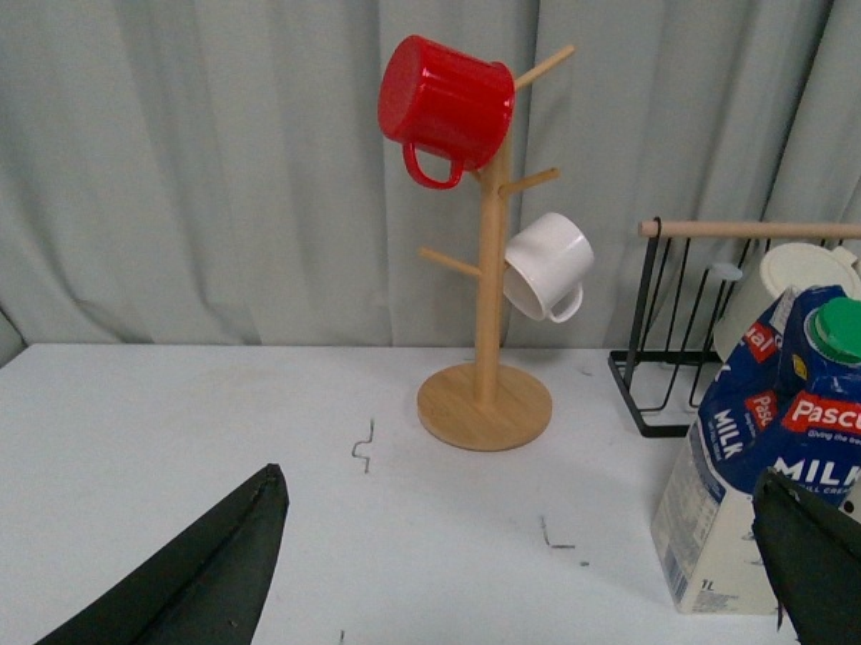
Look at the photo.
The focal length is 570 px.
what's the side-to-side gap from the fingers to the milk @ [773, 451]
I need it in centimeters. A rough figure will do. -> Right by 14 cm
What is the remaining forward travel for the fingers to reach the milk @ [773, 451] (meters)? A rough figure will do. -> 0.14 m
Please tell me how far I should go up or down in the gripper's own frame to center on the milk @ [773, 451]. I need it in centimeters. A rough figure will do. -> Down by 11 cm
